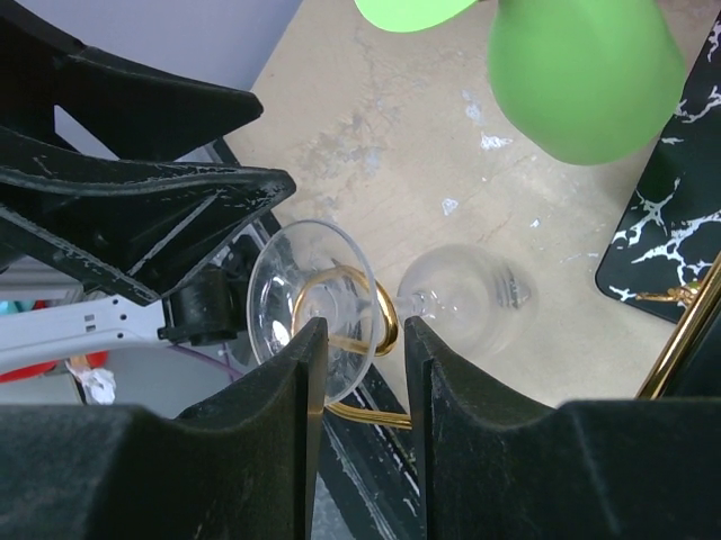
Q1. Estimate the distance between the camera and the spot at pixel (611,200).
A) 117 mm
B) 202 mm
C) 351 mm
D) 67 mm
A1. C) 351 mm

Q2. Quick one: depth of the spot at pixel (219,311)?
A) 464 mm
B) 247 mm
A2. A) 464 mm

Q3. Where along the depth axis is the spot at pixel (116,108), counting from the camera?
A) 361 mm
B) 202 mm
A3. B) 202 mm

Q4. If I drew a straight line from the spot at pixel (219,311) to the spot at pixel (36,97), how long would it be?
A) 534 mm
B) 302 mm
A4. B) 302 mm

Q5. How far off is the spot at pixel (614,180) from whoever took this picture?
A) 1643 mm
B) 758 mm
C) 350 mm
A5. C) 350 mm

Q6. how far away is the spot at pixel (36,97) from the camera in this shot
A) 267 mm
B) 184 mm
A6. B) 184 mm

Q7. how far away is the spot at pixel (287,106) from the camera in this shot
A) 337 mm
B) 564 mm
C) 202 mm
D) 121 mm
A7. B) 564 mm

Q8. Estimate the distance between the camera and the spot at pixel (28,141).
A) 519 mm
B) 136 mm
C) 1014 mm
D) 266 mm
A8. B) 136 mm

